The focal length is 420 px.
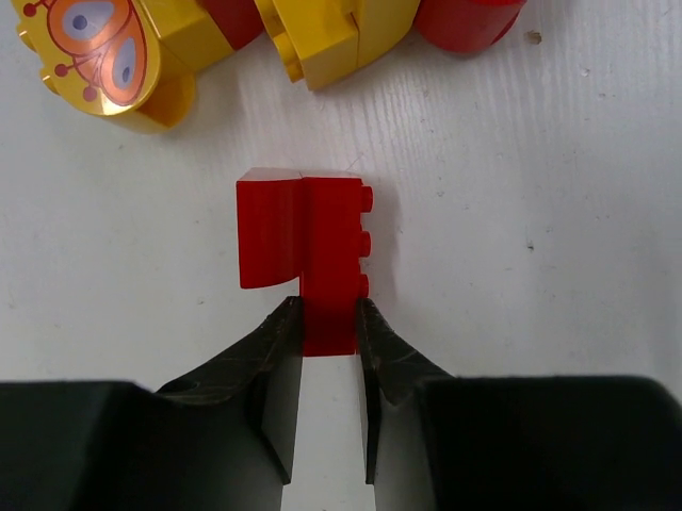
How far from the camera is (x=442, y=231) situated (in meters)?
0.158

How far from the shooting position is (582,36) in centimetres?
13.1

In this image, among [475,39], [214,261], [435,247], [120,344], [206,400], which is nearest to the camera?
[206,400]

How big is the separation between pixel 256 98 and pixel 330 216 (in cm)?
6.8

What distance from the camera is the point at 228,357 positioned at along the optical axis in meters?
0.092

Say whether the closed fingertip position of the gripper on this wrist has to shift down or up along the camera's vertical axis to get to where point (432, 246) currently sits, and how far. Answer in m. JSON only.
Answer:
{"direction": "up", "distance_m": 0.022}

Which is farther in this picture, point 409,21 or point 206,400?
point 409,21

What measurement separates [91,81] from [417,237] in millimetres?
125

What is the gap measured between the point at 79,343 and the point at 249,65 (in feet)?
0.578

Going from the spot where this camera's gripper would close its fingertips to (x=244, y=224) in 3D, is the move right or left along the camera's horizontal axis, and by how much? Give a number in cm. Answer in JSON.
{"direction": "left", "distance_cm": 2.2}

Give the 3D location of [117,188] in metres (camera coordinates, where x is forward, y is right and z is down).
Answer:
(0.197, -0.107, -0.034)

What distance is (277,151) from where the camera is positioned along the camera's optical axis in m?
0.169

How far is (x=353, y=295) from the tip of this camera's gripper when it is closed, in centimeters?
1.2

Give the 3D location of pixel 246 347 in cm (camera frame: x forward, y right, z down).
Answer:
(9.7, -2.3, 2.0)

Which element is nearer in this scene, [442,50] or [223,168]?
[442,50]

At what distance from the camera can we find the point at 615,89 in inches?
5.20

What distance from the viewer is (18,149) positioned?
0.208 m

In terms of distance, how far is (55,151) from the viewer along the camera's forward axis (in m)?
0.202

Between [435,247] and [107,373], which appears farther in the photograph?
[107,373]

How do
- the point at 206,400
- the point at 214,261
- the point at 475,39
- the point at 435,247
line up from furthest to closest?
the point at 214,261 > the point at 435,247 > the point at 475,39 > the point at 206,400

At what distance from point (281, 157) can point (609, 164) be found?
118mm

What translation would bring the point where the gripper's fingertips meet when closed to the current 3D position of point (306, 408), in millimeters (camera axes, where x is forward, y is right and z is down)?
(45, -12, 53)

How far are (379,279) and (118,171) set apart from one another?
13.2 centimetres

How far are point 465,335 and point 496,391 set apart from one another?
13.8cm

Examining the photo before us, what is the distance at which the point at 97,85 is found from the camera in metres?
0.135

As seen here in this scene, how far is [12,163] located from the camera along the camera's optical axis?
21.2cm

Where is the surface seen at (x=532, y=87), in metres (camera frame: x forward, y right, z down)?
(0.139, 0.063, -0.058)
